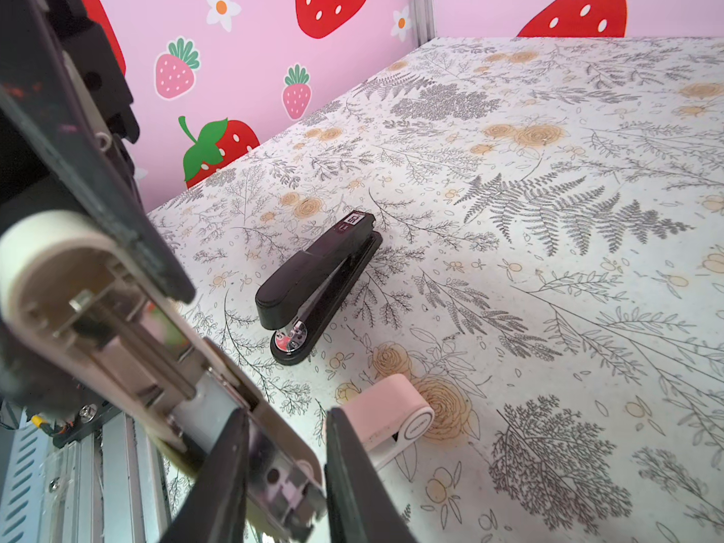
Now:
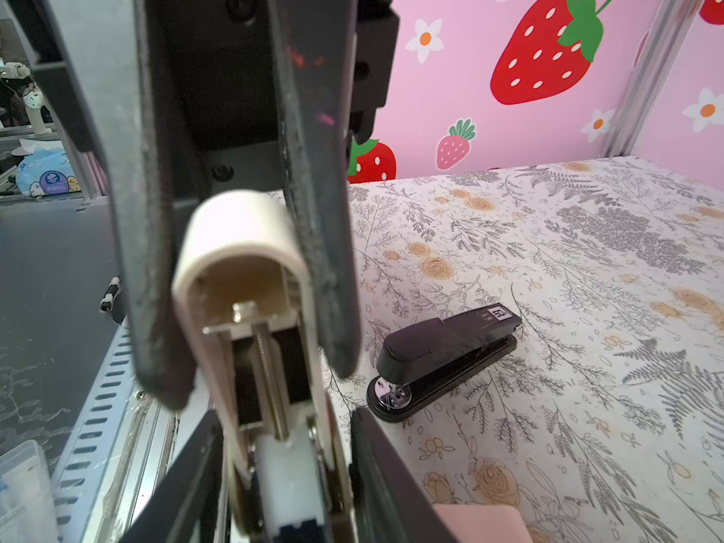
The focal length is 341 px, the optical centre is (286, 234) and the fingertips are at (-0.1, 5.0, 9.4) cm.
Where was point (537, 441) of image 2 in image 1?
[414, 307]
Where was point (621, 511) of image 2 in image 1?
[483, 324]
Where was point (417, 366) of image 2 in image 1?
[294, 300]
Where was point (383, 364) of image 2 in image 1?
[263, 318]
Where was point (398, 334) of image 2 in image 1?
[268, 283]
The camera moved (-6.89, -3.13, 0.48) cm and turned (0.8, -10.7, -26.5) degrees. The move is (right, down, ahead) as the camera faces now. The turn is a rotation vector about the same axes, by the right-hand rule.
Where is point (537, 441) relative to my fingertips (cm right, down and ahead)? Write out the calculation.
Match in image 1: (414, 307)
Lens distortion: small
Corrected for the turn = (414, 307) rotated by (-0.8, 10.7, 26.5) degrees = (438, 387)
Disparity in x = 438 - 537 = -99 px
Pixels from centre = 438 - 286 = 152 px
Depth = (focal length * move right - pixels from centre * move ahead) / disparity = (341 * (-6.89) - 152 * 0.48) / (-99) = (-2349.49 - 72.96) / (-99) = -2422.45 / (-99) = 24.5 cm
Right of the camera: about 18.1 cm
Down from the camera: about 14.0 cm
From the fingertips = (right, down, depth) - fingertips = (18.1, 14.0, 24.5) - (-0.1, 5.0, 9.4) = (18.2, 9.0, 15.1) cm
If I closed now, would that point be between the fingertips? no
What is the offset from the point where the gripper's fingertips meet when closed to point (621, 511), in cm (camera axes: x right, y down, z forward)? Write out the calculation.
Match in image 1: (483, 324)
Lens distortion: small
Corrected for the turn = (483, 324) rotated by (-0.8, 10.7, 26.5) degrees = (504, 445)
Disparity in x = 504 - 621 = -117 px
Pixels from centre = 504 - 286 = 218 px
Depth = (focal length * move right - pixels from centre * move ahead) / disparity = (341 * (-6.89) - 218 * 0.48) / (-117) = (-2349.49 - 104.64) / (-117) = -2454.13 / (-117) = 21.0 cm
Right of the camera: about 20.7 cm
Down from the camera: about 16.0 cm
From the fingertips = (right, down, depth) - fingertips = (20.7, 16.0, 21.0) - (-0.1, 5.0, 9.4) = (20.8, 11.0, 11.6) cm
If I closed now, would that point be between the fingertips? no
